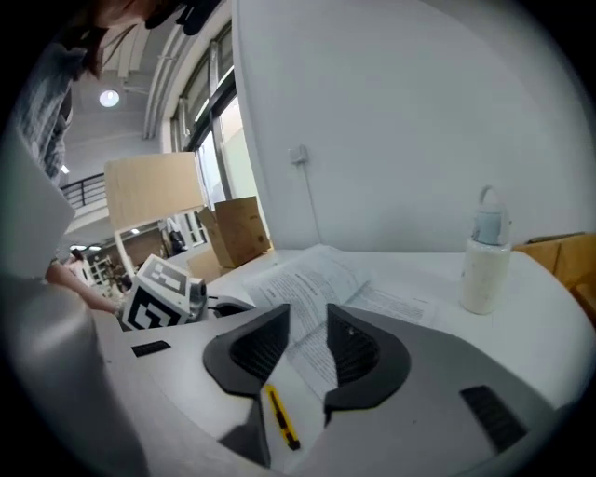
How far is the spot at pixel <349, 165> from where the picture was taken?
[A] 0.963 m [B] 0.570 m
[B]
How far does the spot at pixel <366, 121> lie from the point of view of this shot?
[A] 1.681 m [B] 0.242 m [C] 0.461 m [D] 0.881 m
[C]
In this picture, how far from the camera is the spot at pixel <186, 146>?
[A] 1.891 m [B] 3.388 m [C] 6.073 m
[A]
